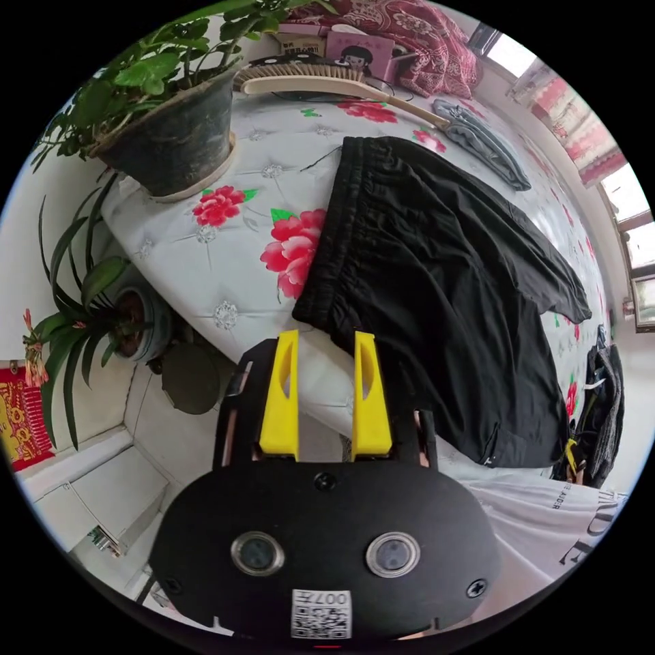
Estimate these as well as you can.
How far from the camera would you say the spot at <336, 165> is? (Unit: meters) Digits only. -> 0.221
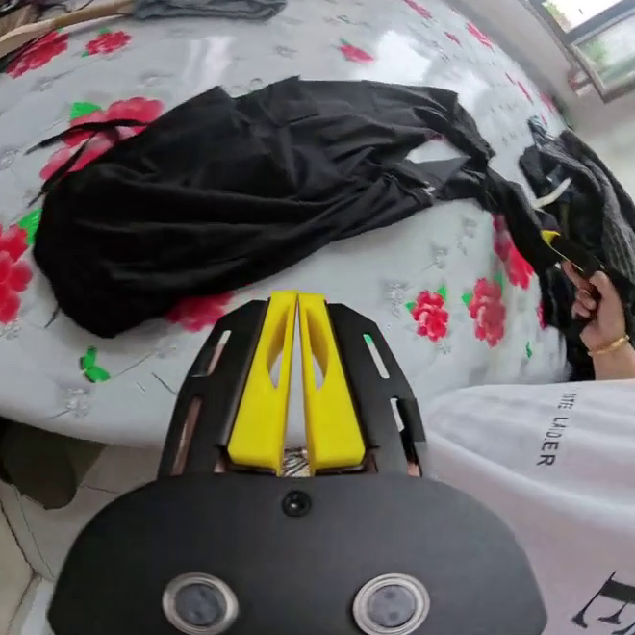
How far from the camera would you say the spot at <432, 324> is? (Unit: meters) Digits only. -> 0.375
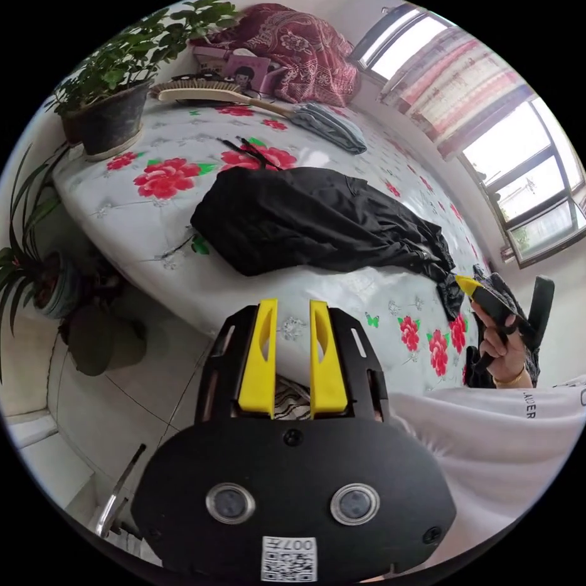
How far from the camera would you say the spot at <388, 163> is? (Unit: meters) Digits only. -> 0.636
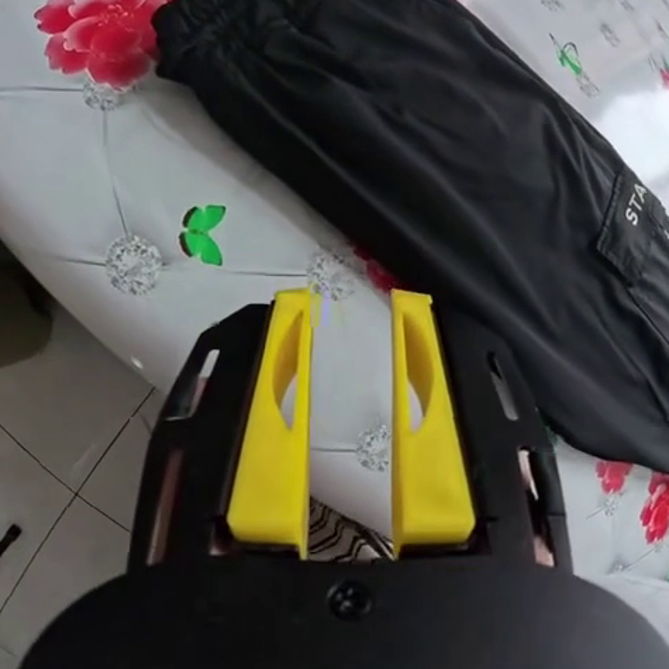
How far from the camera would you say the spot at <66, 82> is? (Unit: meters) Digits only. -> 0.182
